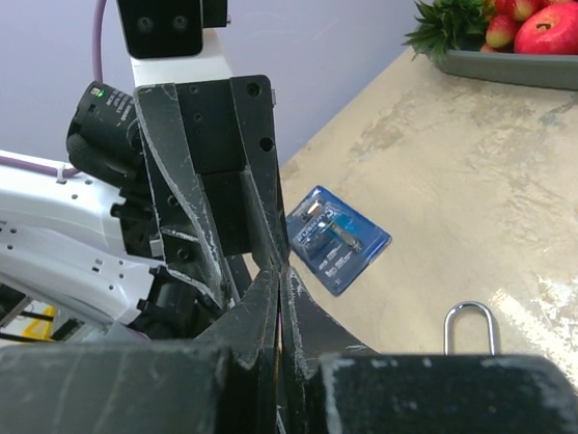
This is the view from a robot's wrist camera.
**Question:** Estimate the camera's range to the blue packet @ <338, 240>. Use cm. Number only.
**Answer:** 56

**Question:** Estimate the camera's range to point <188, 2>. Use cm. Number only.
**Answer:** 21

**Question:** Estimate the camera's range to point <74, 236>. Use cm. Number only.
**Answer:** 37

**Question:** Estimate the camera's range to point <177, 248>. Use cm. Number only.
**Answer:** 22

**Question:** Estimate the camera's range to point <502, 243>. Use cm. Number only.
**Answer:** 41

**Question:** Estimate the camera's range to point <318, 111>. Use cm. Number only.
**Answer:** 77

